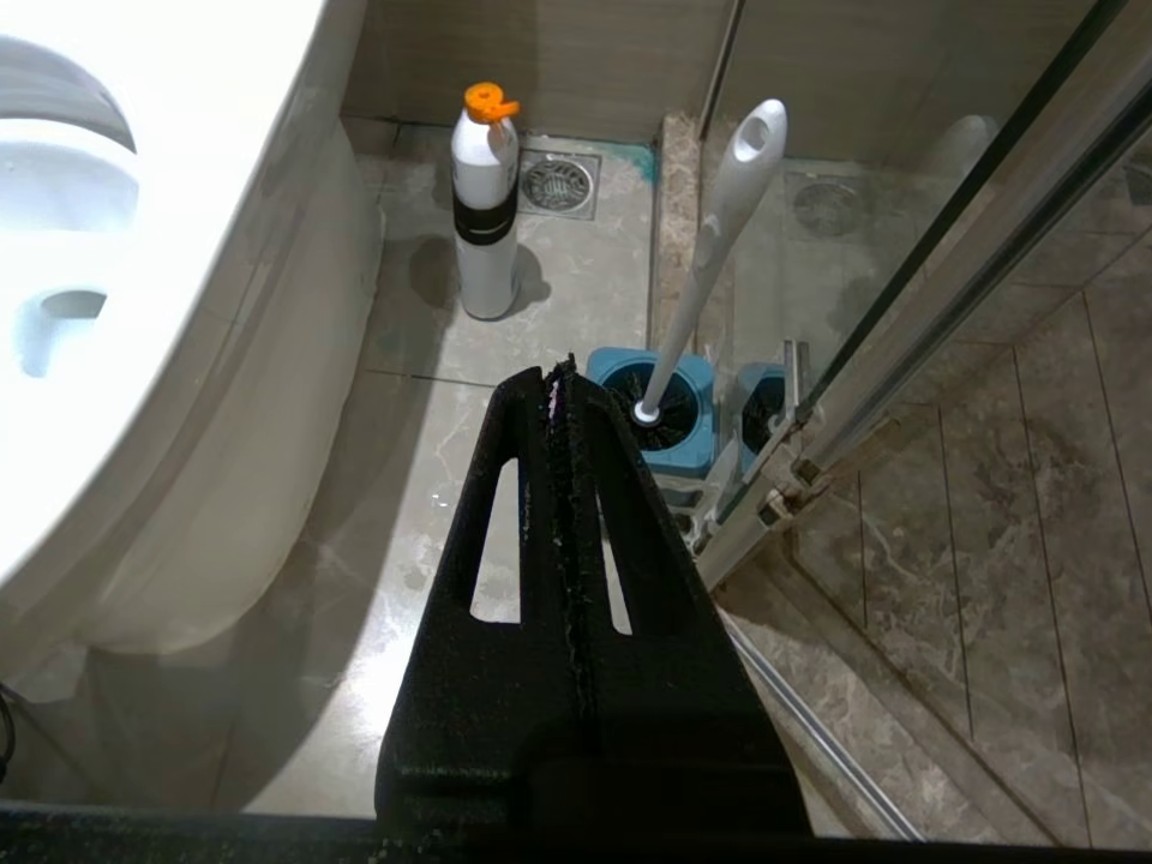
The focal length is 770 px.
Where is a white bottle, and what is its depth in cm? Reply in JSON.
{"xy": [483, 133], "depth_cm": 61.5}
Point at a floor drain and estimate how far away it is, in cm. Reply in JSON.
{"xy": [557, 172], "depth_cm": 89.8}
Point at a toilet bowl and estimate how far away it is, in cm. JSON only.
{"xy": [40, 214], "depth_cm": 55.0}
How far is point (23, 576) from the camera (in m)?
0.32
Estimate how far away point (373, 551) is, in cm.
71.7
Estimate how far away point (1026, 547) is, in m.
0.68
